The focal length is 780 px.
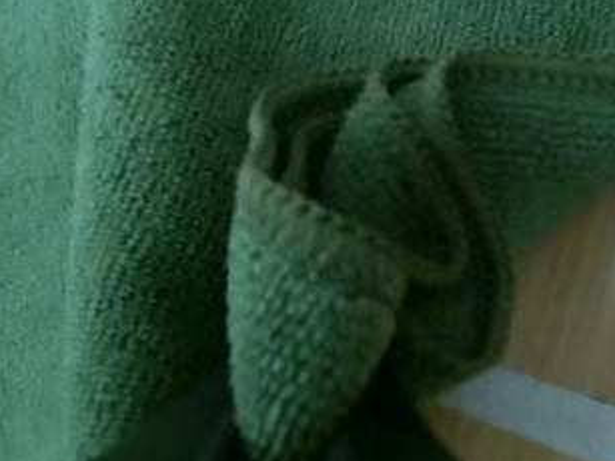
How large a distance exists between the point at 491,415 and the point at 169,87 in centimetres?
9.1

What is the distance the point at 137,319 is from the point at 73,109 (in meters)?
0.09

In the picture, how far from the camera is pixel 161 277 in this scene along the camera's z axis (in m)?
0.14

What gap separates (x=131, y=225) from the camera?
144mm

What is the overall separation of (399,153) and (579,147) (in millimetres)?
29

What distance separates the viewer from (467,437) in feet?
0.54

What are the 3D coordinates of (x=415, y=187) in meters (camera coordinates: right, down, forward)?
(0.016, -0.006, 0.114)

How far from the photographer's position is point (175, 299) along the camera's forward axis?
5.58 inches

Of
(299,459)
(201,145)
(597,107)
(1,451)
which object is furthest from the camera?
(1,451)

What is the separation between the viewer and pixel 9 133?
227 mm

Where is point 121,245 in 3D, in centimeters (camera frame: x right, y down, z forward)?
(-3.3, 0.2, 14.5)

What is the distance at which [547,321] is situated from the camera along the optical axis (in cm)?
15.4

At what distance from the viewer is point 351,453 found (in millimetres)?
80

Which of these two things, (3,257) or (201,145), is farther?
(3,257)

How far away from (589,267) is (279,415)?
0.08 m

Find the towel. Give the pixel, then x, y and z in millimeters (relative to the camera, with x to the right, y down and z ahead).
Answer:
[55, 129], at (-66, -27, 214)

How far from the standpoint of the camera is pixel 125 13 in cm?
15.1

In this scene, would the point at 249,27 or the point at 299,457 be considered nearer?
the point at 299,457
